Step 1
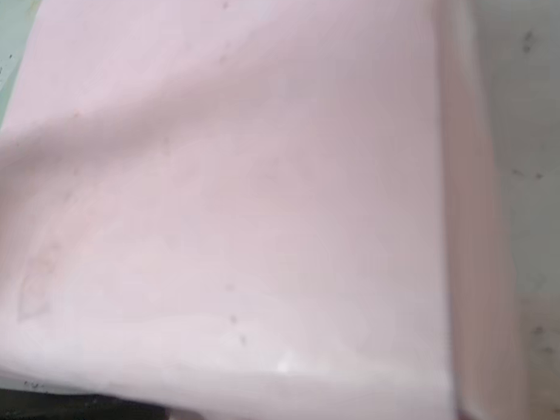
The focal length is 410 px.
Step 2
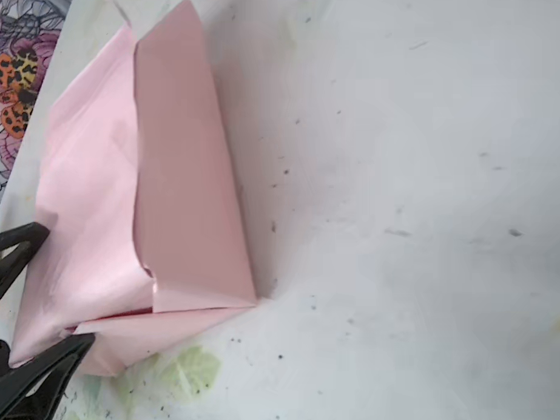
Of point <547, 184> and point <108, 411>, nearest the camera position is point <547, 184>.
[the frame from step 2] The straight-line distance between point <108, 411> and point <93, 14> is 54.0 cm.
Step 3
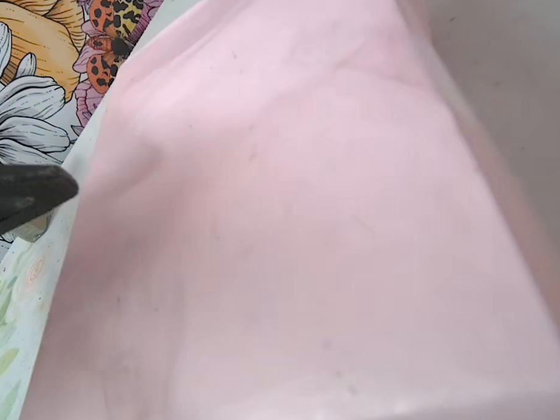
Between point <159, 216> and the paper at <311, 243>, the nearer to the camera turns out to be the paper at <311, 243>.
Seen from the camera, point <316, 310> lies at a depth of 7.1 cm.
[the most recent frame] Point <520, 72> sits 16.9 cm from the camera.
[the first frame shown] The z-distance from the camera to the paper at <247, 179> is 6.7 cm.
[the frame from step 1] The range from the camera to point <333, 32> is 7.2 cm.
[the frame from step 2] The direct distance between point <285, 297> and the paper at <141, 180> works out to 9.1 cm.
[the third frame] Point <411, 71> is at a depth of 8.2 cm.
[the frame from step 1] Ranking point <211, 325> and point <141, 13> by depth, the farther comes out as point <141, 13>.
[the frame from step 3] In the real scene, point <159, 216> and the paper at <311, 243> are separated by 5.5 cm, point to point.
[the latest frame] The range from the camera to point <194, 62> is 14.8 cm.
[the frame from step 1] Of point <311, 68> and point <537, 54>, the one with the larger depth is point <537, 54>.
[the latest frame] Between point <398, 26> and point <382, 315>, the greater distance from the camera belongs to point <398, 26>.
